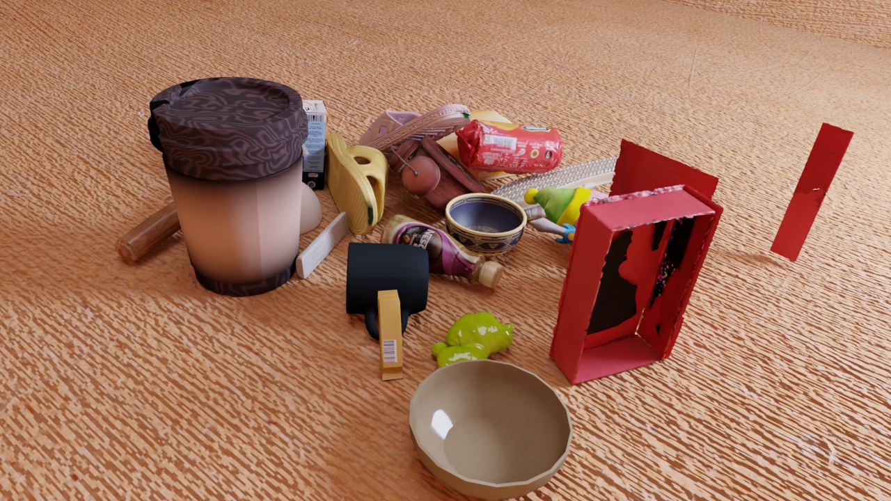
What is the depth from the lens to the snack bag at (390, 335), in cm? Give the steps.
Edges: (388, 289), (392, 379)
Real size across the view ≈ 9.9 cm
Size in pixels = sqrt((392 - 388)^2 + (379 - 289)^2) = 90 px
Focal length ≈ 640 px
Distance = focal length * real size / size in pixels = 640 * 9.9 / 90 = 70.4 cm
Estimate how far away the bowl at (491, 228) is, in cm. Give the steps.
Edges: (445, 219), (527, 220)
Real size across the view ≈ 11.6 cm
Size in pixels = sqrt((527 - 445)^2 + (220 - 219)^2) = 82 px
Distance = focal length * real size / size in pixels = 640 * 11.6 / 82 = 90.5 cm
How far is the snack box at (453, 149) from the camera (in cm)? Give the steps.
Edges: (437, 141), (514, 175)
Real size across the view ≈ 14.8 cm
Size in pixels = sqrt((514 - 437)^2 + (175 - 141)^2) = 84 px
Distance = focal length * real size / size in pixels = 640 * 14.8 / 84 = 112.8 cm
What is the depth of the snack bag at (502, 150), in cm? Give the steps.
Edges: (457, 142), (562, 153)
Real size across the view ≈ 16.9 cm
Size in pixels = sqrt((562 - 457)^2 + (153 - 142)^2) = 106 px
Distance = focal length * real size / size in pixels = 640 * 16.9 / 106 = 102.0 cm
